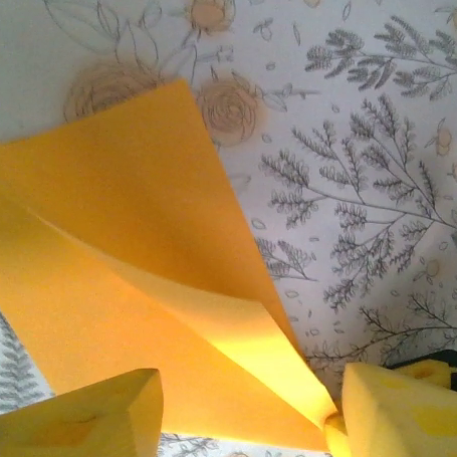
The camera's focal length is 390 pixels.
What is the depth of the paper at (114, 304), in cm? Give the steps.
Physical span ≈ 9.6 cm
Edge pixels: (26, 346), (252, 241)
Span in the image = √((252 - 26)² + (346 - 241)²) = 249 px
Distance = focal length × physical span / span in the image = 390 × 9.6 / 249 = 15.0 cm
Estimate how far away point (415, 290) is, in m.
0.210
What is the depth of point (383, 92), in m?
0.188
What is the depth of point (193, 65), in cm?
15.3
